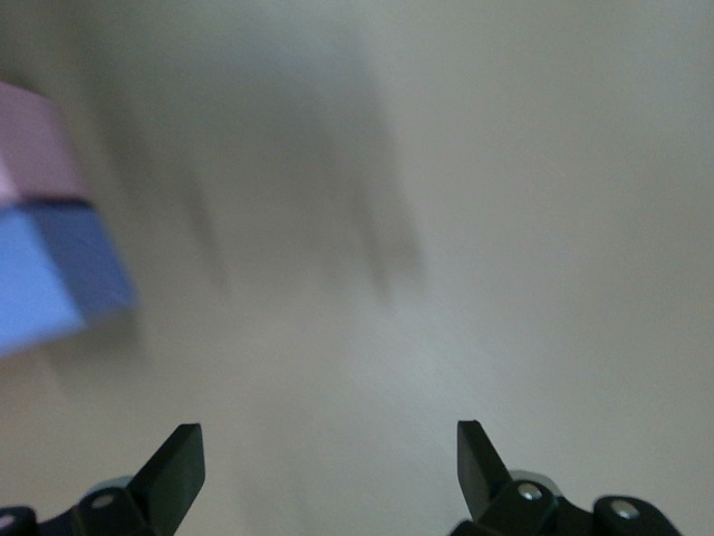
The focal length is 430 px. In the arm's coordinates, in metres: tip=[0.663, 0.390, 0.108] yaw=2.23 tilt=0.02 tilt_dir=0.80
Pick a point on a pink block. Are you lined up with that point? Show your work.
Pink block: pixel (38, 162)
Going straight down, the gripper lands at: (340, 341)
Gap right in the image ≈ -0.151 m
Gap up in the image ≈ 0.109 m
Image right, in the arm's axes = (cos(yaw), sin(yaw)) = (cos(2.23), sin(2.23)) = (-0.612, 0.790)
Image up, in the arm's axes = (-sin(yaw), cos(yaw)) = (-0.790, -0.612)
Move = gap right × image right + gap up × image up = -0.151 × (-0.612, 0.790) + 0.109 × (-0.790, -0.612) = (0.006, -0.186) m
Goal = tip + move = (0.663, 0.390) + (0.006, -0.186) = (0.669, 0.204) m
Length of the move = √(0.006² + (-0.186)²) = 0.186 m
Lined up (within 0.02 m)? 0.186 ≥ 0.02, so no
